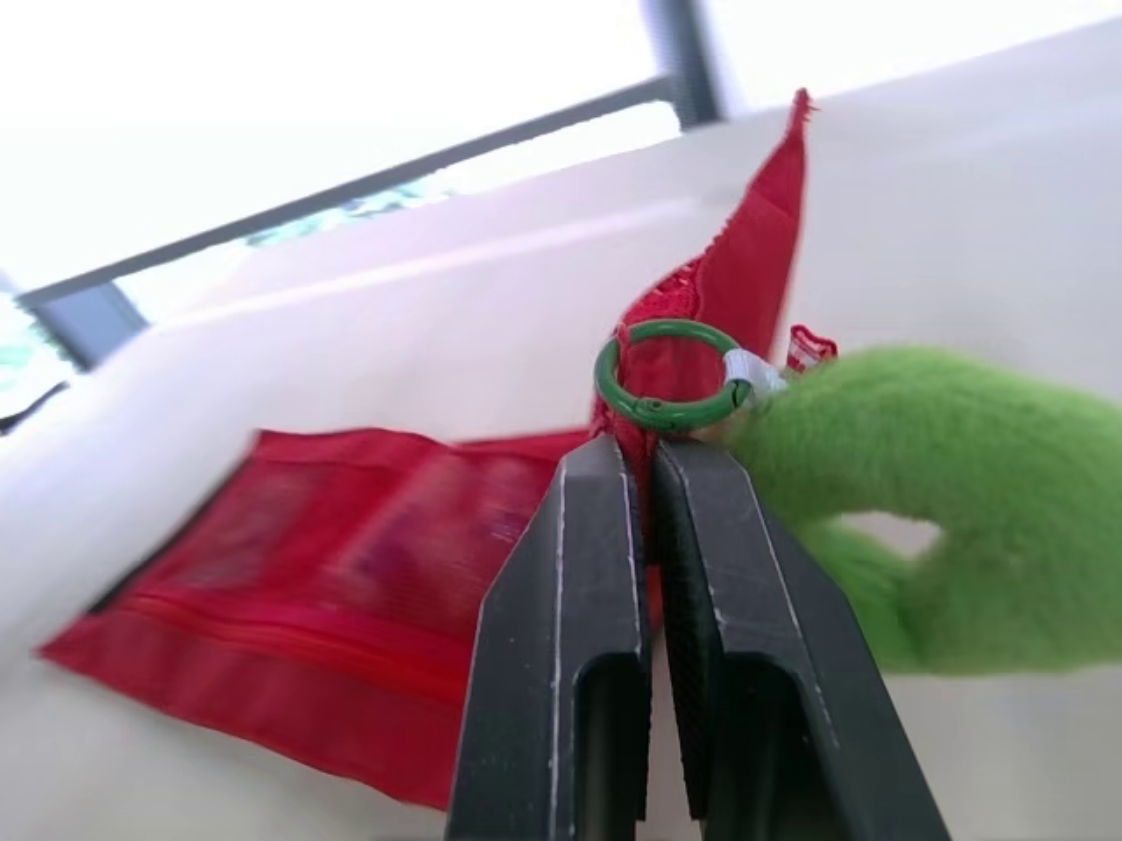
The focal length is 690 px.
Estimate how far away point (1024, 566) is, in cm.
8.2
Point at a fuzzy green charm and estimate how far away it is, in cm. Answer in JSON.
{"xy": [1000, 456], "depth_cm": 8.3}
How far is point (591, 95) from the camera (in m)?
0.822
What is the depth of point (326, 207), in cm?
99.8
